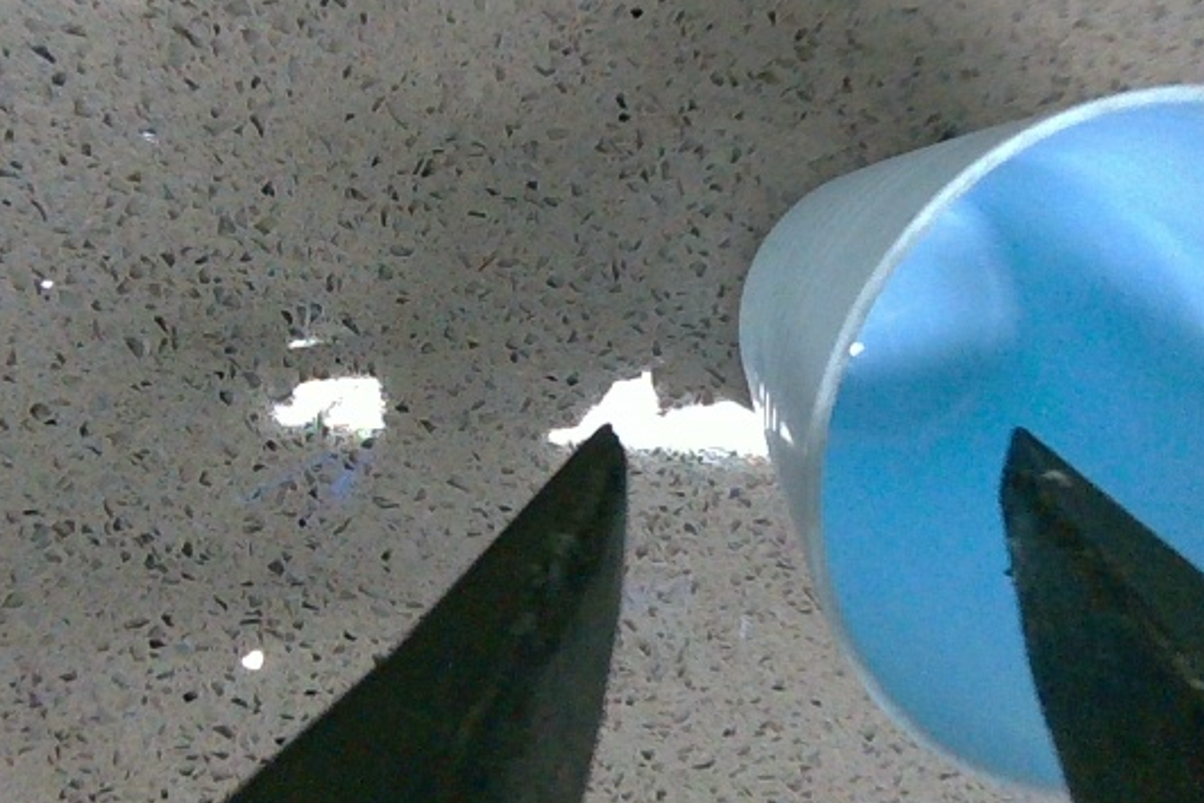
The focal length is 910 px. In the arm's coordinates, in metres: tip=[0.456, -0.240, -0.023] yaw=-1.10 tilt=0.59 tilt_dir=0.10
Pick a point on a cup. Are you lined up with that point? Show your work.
Cup: pixel (1177, 282)
Where the gripper would land: (798, 487)
Error right in the image ≈ 0.065 m
Error up in the image ≈ 0.025 m
Image right, in the arm's axes = (cos(yaw), sin(yaw)) = (cos(-1.10), sin(-1.10)) = (0.454, -0.891)
Image up, in the arm's axes = (-sin(yaw), cos(yaw)) = (0.891, 0.454)
Move = error right × image right + error up × image up = 0.065 × (0.454, -0.891) + 0.025 × (0.891, 0.454) = (0.052, -0.047) m
Target = tip + move = (0.456, -0.240) + (0.052, -0.047) = (0.508, -0.287) m
Length of the move = √(0.052² + (-0.047)²) = 0.070 m
Lined up (within 0.02 m)? 0.070 ≥ 0.02, so no
